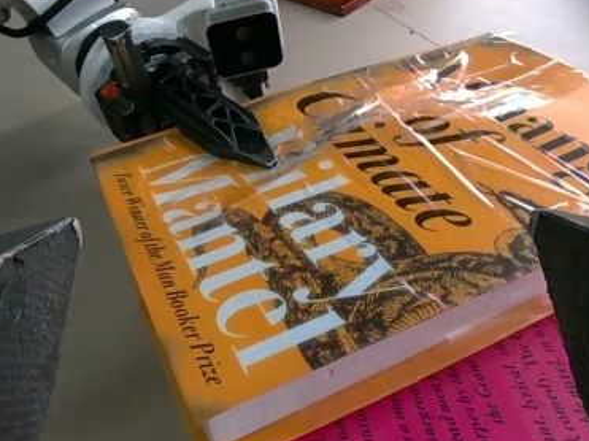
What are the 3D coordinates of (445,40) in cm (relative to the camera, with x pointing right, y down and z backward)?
(10.6, -12.8, -44.1)

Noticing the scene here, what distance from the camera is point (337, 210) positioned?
0.810ft

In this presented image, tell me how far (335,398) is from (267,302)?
39 mm

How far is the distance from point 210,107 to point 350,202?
0.278ft

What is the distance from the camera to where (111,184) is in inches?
10.54

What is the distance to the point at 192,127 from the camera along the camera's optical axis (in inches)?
11.13

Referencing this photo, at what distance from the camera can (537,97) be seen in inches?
11.57

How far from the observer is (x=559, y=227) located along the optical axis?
0.10 meters

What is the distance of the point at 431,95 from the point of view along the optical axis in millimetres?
302

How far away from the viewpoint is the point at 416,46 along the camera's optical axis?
440mm

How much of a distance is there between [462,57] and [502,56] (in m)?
0.02

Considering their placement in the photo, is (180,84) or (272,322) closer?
(272,322)

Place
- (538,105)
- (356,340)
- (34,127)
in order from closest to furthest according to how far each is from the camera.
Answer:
1. (356,340)
2. (538,105)
3. (34,127)

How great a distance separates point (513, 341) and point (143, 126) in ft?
0.63

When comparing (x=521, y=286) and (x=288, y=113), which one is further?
(x=288, y=113)

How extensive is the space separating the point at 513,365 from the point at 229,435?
105mm

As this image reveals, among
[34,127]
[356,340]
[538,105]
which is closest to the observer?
[356,340]

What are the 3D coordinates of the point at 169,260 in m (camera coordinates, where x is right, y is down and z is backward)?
(-0.047, 0.015, -0.232)

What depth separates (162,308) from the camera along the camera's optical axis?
0.705 ft

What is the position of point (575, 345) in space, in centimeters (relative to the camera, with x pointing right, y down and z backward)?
(4.0, 1.8, -9.5)

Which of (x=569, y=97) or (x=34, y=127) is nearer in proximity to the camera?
(x=569, y=97)

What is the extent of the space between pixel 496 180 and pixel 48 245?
7.95 inches

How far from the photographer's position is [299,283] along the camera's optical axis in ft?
0.72
